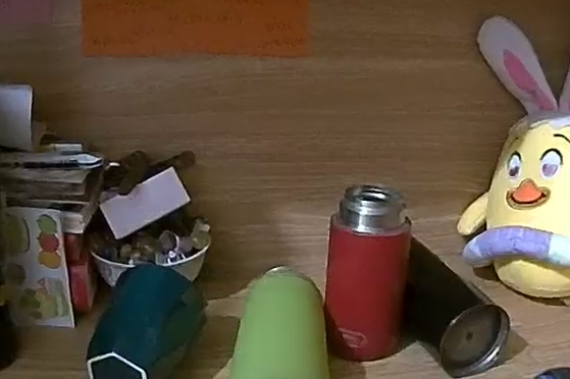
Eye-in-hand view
Suppose you stand behind the camera facing the same way. Which shoulder, left or right, is the yellow chick farther from?
Answer:
Left
Hit the yellow chick from its left side, as seen in the image: would it move toward the picture's middle?
Answer:
No
If the image is given a quarter turn clockwise, would the green cup located at (275, 374) end up above or below the teal cup located at (146, 335)?
Answer:
Below
In a horizontally flipped copy of this photo, is the teal cup located at (146, 335) to the left or right of the red cup located at (367, 274)?
Answer:
Right
Which direction, left or right from the camera's perspective, does the black cup located at (452, 308) travel if someone pushes it directly away from the green cup located at (275, 374)?
Answer:
Right
If the gripper traveled in a straight line from the camera to each object, which trip would be shorter, the yellow chick or the green cup located at (275, 374)?
Answer:
The green cup
